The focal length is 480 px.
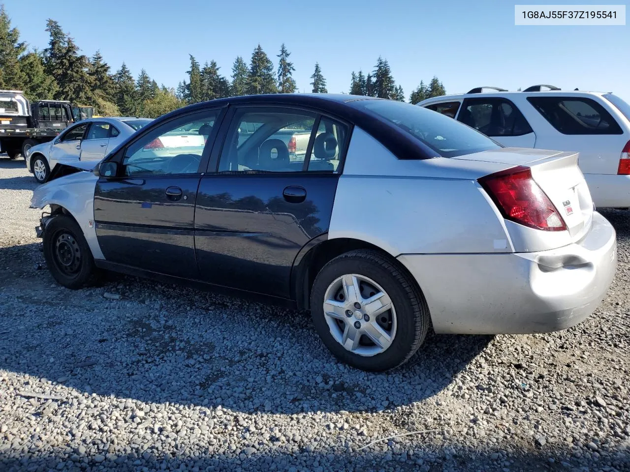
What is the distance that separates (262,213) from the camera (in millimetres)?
3086

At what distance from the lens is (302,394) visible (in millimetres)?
2703

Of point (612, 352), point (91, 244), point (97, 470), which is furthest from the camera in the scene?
point (91, 244)

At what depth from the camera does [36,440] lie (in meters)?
2.35

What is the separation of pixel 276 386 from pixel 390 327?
739mm

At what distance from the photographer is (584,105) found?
237 inches

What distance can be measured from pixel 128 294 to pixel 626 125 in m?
5.82

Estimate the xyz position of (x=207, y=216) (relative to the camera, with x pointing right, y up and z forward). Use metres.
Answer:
(-0.75, 0.14, 3.35)

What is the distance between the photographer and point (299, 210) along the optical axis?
2934 millimetres

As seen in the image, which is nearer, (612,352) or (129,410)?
(129,410)

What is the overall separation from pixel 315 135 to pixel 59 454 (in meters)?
2.20

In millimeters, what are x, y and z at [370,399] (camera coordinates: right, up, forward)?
(305, -896, 2633)

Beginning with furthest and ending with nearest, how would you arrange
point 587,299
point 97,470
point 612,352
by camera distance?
1. point 612,352
2. point 587,299
3. point 97,470

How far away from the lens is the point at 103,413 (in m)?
2.54

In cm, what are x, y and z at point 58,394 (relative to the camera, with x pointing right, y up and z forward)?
(-145, -90, 274)

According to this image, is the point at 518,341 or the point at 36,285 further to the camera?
the point at 36,285

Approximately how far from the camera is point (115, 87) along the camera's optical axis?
218 feet

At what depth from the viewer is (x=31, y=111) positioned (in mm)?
18469

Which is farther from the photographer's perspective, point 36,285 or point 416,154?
point 36,285

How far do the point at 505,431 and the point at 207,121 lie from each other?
2.78 m

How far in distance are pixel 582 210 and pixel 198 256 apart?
2.51m

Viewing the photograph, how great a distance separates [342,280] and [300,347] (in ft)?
2.24

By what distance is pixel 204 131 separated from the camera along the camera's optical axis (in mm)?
3580
